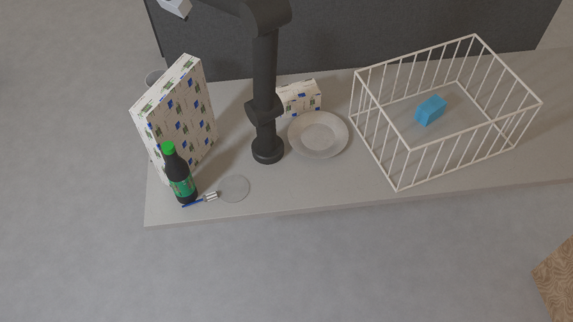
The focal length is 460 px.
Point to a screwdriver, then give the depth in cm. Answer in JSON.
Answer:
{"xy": [204, 198], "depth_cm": 124.0}

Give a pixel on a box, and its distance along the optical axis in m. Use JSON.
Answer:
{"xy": [299, 98], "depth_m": 1.363}

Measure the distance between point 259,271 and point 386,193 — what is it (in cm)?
89.7

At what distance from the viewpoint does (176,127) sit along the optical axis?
1151mm

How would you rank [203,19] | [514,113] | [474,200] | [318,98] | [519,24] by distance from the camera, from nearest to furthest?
[514,113], [318,98], [203,19], [519,24], [474,200]

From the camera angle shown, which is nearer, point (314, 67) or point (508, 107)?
point (508, 107)

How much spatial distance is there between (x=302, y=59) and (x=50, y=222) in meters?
1.38

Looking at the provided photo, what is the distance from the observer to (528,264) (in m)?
1.95

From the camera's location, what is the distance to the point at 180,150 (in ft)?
3.97

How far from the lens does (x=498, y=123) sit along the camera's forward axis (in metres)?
1.39

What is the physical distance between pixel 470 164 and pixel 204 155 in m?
0.77

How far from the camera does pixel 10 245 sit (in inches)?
81.36

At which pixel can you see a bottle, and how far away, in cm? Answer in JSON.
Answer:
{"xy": [179, 174], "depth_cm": 113.8}

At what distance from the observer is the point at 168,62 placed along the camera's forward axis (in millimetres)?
1826

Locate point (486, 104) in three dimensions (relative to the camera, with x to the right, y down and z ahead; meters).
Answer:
(0.606, -0.171, 1.376)

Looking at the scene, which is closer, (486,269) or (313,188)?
(313,188)

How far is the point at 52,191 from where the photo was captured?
87.58 inches

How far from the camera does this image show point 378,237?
2.04 metres

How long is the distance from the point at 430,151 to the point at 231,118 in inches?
23.99

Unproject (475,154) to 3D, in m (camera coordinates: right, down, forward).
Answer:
(0.525, -0.017, 1.265)
